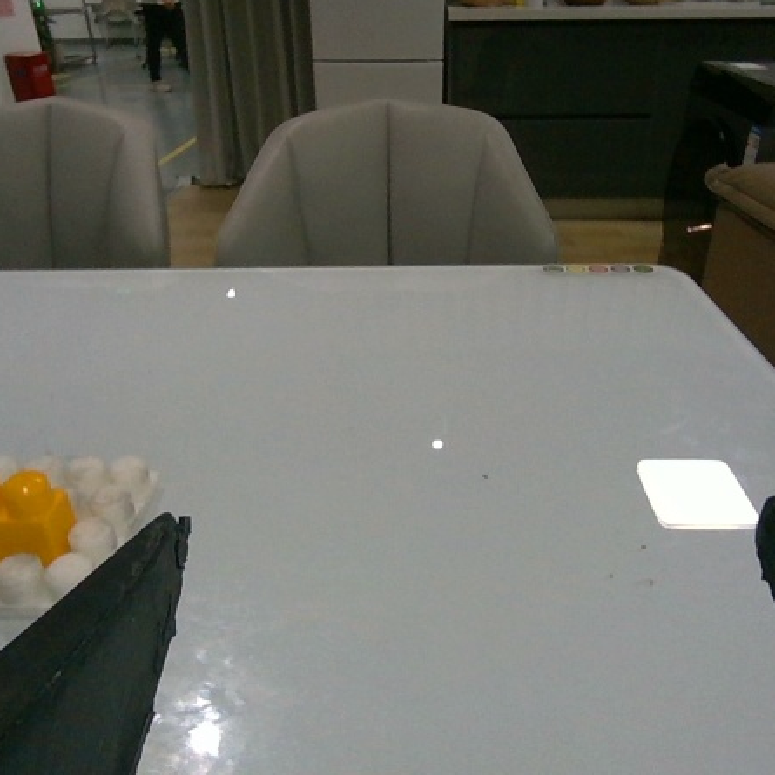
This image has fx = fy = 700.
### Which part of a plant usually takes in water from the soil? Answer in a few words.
The roots

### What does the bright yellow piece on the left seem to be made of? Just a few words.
Shiny plastic

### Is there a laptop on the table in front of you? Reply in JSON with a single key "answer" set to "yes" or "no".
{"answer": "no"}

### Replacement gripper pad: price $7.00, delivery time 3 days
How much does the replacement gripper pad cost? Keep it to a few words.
$7.00

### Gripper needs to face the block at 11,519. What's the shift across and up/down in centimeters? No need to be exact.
23 centimetres left / 22 centimetres down

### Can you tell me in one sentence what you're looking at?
A glossy light-coloured table with a yellow block on a white knobbly base and a flat white square on it, with grey chairs and a dark counter behind.

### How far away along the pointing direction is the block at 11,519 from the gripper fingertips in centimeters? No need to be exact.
24 centimetres

